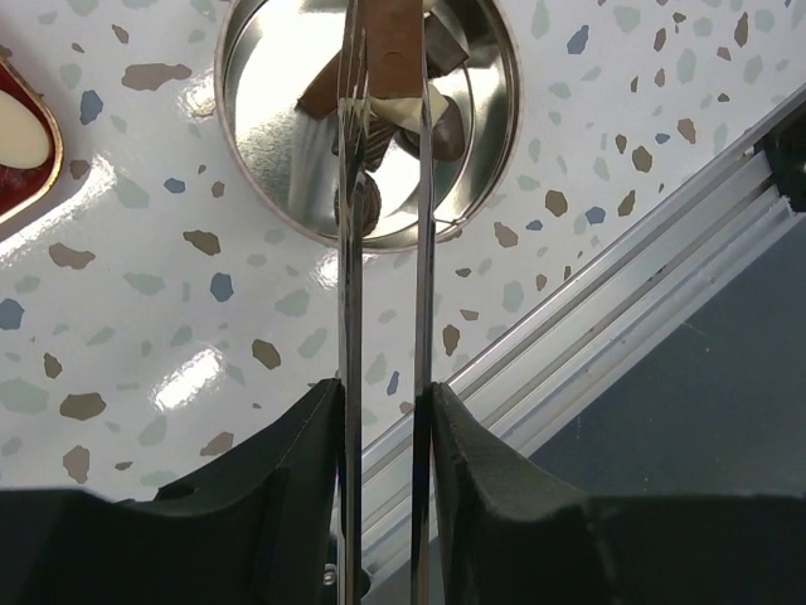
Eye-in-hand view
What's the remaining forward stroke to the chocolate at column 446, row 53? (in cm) Estimated 17.3 cm.
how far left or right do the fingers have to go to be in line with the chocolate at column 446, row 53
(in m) Something like 0.027 m to the right.
